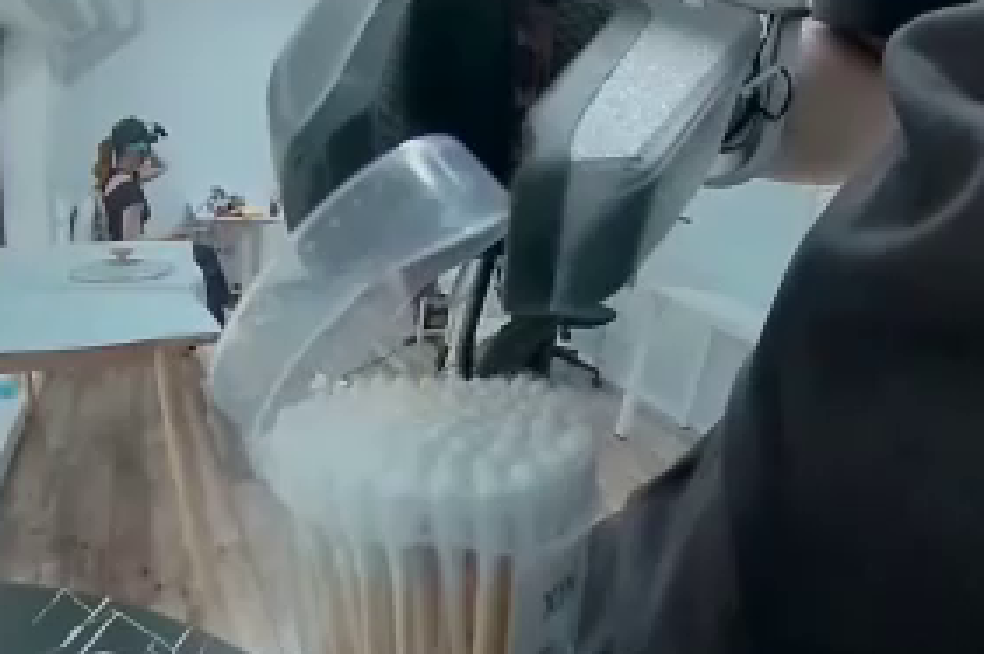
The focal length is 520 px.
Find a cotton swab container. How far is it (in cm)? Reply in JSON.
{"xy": [442, 501], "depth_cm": 6.3}
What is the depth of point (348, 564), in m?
0.068
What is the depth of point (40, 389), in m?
2.241
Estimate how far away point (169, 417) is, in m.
1.097
